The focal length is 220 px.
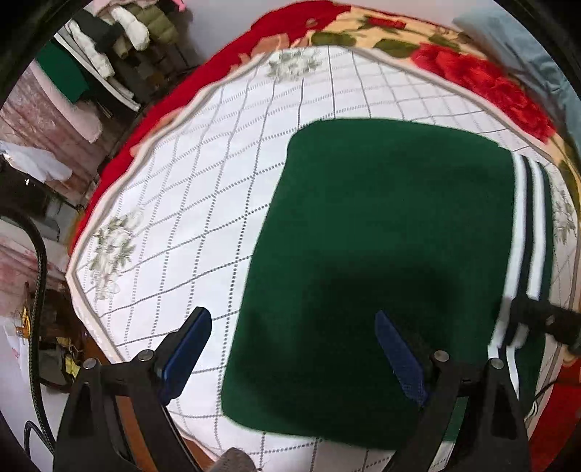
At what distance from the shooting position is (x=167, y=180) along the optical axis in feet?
1.00

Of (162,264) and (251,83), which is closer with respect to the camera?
(162,264)

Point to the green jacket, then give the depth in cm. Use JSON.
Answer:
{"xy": [381, 254], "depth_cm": 16.4}

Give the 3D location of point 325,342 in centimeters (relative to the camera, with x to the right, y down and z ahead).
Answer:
(2.3, 6.7, 14.1)

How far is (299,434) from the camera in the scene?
0.393 ft

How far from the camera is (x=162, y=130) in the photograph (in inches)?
14.02

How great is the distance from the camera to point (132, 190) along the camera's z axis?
320 mm

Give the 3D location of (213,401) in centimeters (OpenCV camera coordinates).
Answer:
(-8.5, 17.1, 18.5)

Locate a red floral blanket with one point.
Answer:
[472, 76]

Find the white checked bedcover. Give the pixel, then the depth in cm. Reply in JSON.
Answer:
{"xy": [203, 203], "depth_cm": 27.6}

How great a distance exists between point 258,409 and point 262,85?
482mm

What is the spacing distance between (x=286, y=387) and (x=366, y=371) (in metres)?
0.06

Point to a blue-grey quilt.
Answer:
(523, 51)

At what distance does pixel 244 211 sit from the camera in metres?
0.26

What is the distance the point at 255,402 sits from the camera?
0.14 m

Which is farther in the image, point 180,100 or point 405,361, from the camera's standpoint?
point 180,100

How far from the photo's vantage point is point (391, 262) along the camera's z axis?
16.0cm

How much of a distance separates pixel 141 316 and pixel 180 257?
10.5 cm

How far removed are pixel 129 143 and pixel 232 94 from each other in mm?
273

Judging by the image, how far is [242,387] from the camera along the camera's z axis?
5.80 inches

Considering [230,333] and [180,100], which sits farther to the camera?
[180,100]
